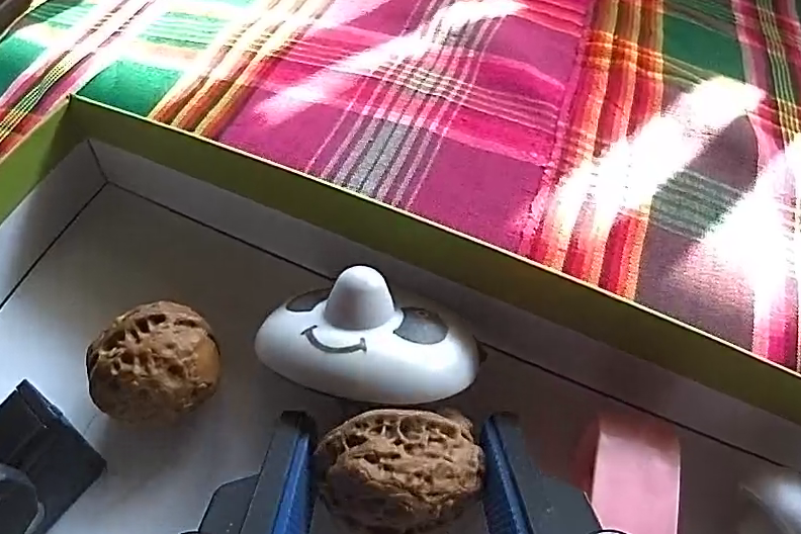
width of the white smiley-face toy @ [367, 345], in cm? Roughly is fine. roughly 2 cm
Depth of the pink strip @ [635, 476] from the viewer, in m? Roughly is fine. Approximately 0.10 m.
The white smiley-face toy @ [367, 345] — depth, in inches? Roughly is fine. Its depth is about 4 in.
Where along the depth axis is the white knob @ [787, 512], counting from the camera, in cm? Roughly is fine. Roughly 10 cm from the viewpoint.
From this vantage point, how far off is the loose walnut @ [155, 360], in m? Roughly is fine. Somewhere near 0.12 m.
